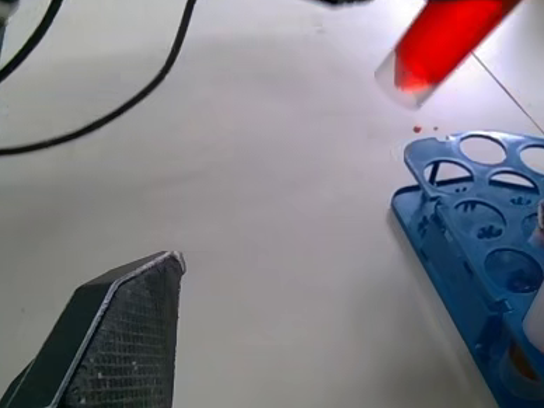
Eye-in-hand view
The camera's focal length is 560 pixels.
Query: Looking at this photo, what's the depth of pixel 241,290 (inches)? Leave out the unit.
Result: 11.8
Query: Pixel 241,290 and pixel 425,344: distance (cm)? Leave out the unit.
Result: 10.1
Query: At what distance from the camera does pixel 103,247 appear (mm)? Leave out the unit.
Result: 314
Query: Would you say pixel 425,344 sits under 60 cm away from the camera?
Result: yes
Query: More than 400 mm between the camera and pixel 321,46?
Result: yes
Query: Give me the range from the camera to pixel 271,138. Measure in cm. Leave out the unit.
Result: 39.3
